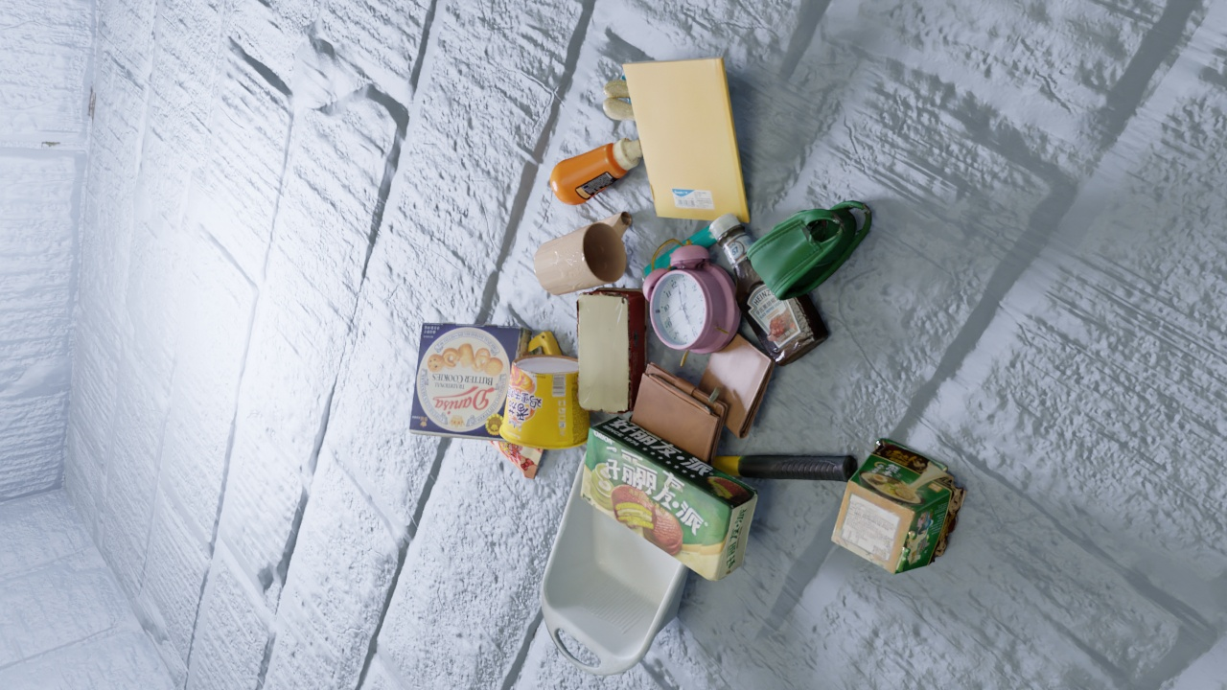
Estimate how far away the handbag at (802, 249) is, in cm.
97.1
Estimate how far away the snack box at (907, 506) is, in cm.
96.8
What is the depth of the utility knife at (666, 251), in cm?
116.5
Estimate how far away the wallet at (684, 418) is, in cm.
114.9
